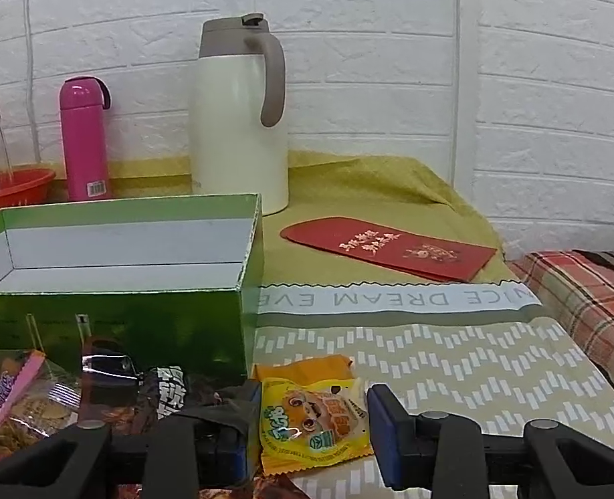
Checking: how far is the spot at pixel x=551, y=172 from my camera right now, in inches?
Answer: 29.0 inches.
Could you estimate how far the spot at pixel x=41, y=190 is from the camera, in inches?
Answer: 25.6 inches.
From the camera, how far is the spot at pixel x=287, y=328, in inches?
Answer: 14.3 inches.
